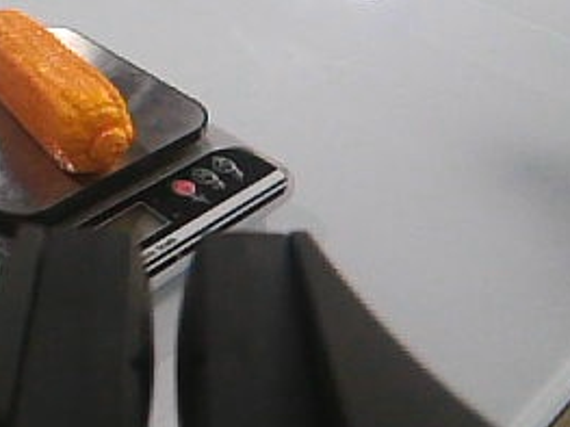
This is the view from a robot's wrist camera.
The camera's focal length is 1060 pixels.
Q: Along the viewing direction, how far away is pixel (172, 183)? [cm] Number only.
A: 53.2
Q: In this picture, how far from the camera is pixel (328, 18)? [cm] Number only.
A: 73.4
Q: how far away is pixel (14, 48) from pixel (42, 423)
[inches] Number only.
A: 18.4
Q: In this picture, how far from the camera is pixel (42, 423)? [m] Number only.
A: 0.081
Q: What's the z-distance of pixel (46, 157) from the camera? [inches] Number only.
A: 20.2
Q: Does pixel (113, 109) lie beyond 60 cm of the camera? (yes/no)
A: no
